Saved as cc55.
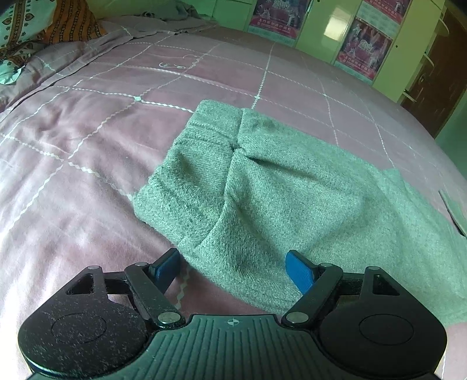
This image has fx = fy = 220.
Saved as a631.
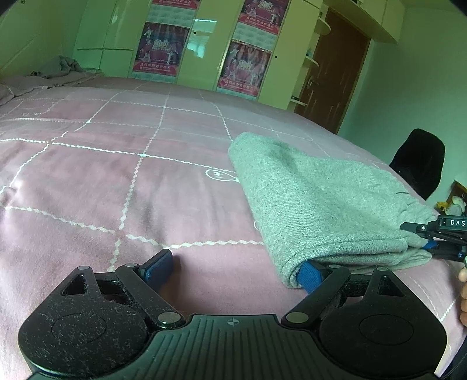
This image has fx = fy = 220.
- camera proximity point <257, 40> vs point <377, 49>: point <257, 40>
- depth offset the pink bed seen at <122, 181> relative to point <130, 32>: -1123 mm
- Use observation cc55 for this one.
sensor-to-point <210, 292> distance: 134 mm
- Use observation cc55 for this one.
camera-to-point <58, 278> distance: 104 mm
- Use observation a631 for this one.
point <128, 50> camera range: 1451 mm
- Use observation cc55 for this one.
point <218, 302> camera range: 131 mm
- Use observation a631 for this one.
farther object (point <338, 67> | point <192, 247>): point <338, 67>
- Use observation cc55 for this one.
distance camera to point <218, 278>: 132 mm
